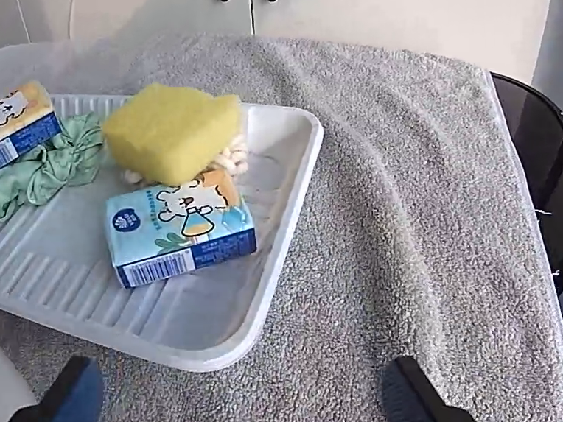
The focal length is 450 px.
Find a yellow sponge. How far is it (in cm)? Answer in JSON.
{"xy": [175, 132], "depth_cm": 24.2}
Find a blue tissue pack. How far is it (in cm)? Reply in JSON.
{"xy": [178, 225], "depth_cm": 22.8}
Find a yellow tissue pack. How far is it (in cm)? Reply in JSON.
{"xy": [5, 132], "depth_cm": 25.1}
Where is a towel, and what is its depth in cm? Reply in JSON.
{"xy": [387, 191], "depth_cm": 26.2}
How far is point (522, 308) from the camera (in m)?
0.206
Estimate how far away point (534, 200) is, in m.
0.273
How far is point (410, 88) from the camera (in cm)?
36.9
